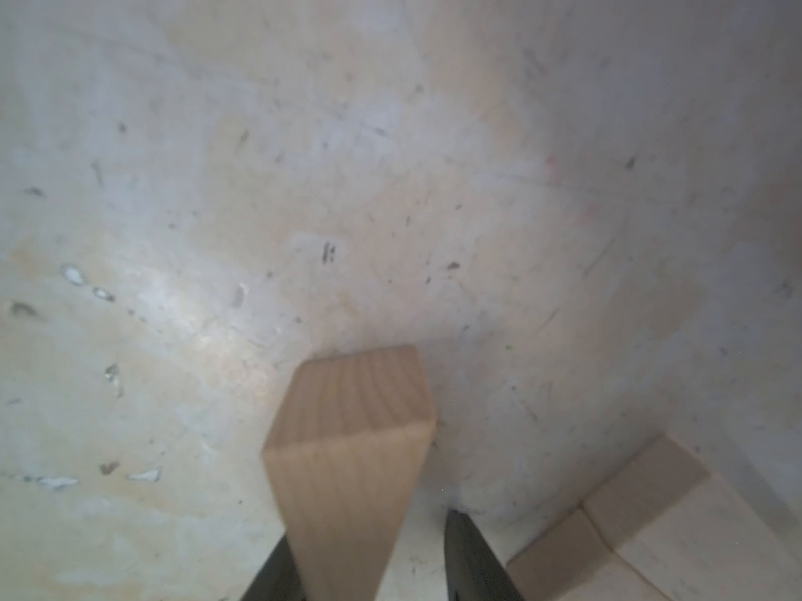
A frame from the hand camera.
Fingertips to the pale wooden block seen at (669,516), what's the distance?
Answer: 6.7 cm
